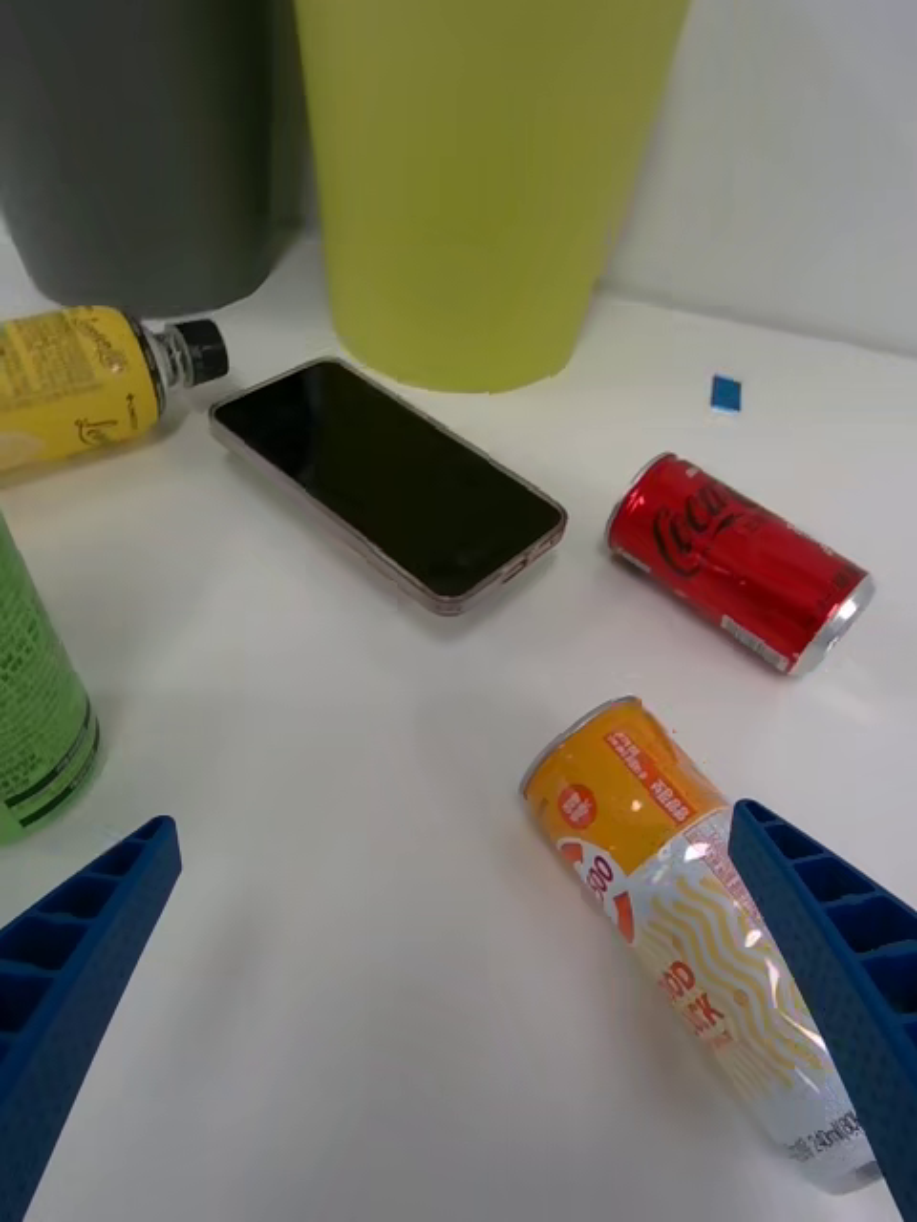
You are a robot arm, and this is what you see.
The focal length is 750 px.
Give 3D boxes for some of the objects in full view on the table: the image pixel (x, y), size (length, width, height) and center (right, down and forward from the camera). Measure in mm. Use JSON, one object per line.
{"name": "orange and white can", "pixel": [646, 831], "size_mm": [130, 41, 54], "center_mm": [71, 95, 222]}

